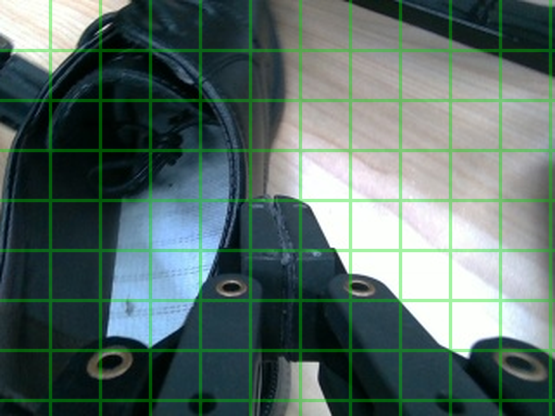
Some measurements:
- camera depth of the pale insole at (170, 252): 19.2 cm
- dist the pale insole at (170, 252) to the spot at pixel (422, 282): 12.0 cm
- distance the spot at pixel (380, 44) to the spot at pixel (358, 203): 10.7 cm
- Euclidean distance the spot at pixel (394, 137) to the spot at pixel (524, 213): 6.7 cm
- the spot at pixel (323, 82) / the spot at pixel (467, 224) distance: 11.0 cm
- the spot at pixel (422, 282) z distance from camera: 16.8 cm
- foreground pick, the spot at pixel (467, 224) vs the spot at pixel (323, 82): the spot at pixel (467, 224)
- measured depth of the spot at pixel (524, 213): 17.4 cm
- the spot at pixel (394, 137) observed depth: 20.1 cm
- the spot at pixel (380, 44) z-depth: 23.0 cm
